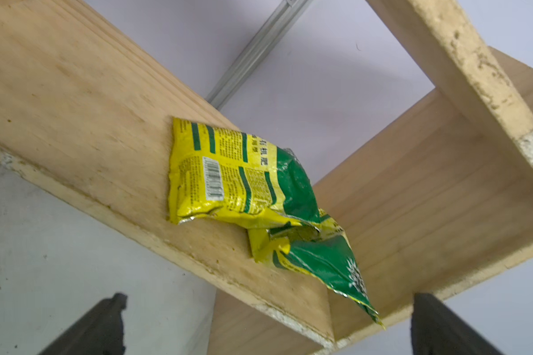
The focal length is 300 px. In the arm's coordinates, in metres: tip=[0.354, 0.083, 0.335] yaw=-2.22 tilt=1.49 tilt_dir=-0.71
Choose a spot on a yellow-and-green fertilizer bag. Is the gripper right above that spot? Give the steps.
Yellow-and-green fertilizer bag: pixel (241, 181)
Going straight down, the gripper lands: below the image
Error right in the image ~ 0.028 m
Error up in the image ~ 0.148 m
Image right, in the arm's axes = (cos(yaw), sin(yaw)) = (cos(-2.22), sin(-2.22)) = (-0.605, -0.797)
Image up, in the arm's axes = (-sin(yaw), cos(yaw)) = (0.797, -0.605)
Move = error right * image right + error up * image up = 0.028 * (-0.605, -0.797) + 0.148 * (0.797, -0.605) = (0.101, -0.112) m
New position = tip + move = (0.354, 0.083) + (0.101, -0.112) = (0.455, -0.029) m
Length of the move = sqrt(0.101**2 + (-0.112)**2) = 0.151 m
Lined up (within 0.02 m)? 0.151 >= 0.02, so no
